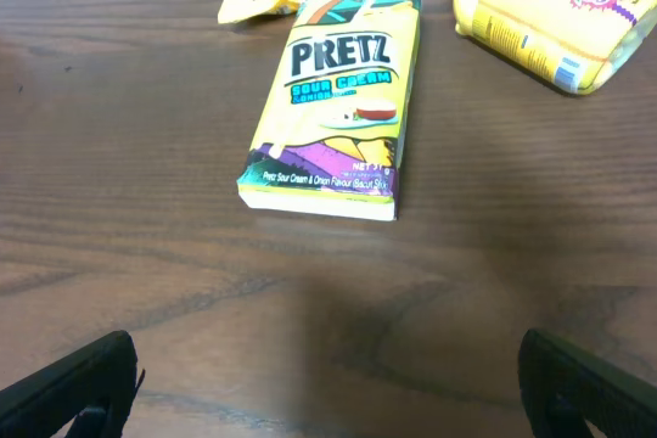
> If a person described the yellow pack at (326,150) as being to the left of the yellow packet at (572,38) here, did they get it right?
yes
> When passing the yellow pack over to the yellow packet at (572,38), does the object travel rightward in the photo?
yes
